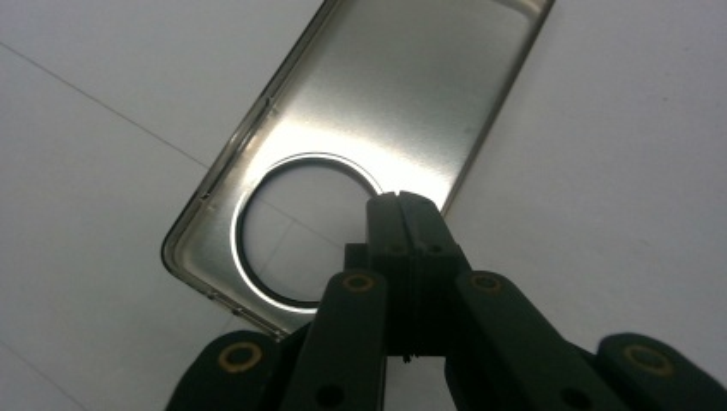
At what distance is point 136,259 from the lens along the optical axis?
0.139m

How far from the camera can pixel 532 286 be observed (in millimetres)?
126

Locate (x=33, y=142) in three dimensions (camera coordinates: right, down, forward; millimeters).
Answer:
(-136, -26, 153)

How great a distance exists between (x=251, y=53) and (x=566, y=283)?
0.148 m

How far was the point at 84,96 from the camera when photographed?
0.156m

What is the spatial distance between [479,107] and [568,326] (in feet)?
0.273

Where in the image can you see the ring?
(304,232)

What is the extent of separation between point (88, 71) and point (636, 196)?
0.730ft

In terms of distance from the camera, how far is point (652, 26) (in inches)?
5.60

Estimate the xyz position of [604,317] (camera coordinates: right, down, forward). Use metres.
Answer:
(0.080, 0.037, 0.122)

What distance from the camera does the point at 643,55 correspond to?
0.460 feet

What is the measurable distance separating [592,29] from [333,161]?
113mm

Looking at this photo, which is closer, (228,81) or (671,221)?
(671,221)

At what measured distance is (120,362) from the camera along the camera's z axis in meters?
0.131

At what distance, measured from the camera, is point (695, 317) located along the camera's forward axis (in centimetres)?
12.0

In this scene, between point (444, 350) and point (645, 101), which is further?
point (645, 101)

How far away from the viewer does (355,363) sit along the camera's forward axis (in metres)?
0.053
